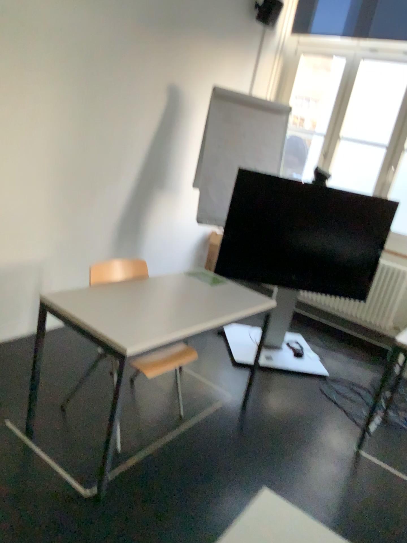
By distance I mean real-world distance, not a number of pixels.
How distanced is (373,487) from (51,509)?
159cm

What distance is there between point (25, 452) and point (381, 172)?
375 cm

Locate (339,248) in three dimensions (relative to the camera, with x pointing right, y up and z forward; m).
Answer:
(1.07, 0.14, 3.52)

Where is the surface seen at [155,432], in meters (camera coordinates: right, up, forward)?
(-0.25, -0.88, 2.37)

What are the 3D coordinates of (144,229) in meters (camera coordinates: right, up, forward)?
(-0.50, 0.31, 3.84)

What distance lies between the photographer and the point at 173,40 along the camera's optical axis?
3406 mm

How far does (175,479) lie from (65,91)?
2287 mm

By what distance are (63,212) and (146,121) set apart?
0.96 meters

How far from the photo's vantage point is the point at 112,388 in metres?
2.09

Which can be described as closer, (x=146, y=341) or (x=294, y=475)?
(x=146, y=341)

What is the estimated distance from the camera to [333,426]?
279 cm

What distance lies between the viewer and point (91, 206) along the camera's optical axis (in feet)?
10.7

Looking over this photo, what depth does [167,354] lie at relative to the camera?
250cm

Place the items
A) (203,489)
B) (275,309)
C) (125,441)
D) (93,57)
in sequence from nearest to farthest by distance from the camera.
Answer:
1. (203,489)
2. (125,441)
3. (93,57)
4. (275,309)

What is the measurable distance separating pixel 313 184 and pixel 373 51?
5.68 feet

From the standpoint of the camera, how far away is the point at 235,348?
3.49m

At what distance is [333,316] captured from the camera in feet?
14.5

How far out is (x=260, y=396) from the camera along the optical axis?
9.75 ft

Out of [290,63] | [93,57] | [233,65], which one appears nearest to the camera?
[93,57]

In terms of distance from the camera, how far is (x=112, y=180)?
3357 mm

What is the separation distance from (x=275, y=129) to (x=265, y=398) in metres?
2.19

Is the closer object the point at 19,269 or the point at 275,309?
the point at 19,269

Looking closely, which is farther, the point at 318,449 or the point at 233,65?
the point at 233,65
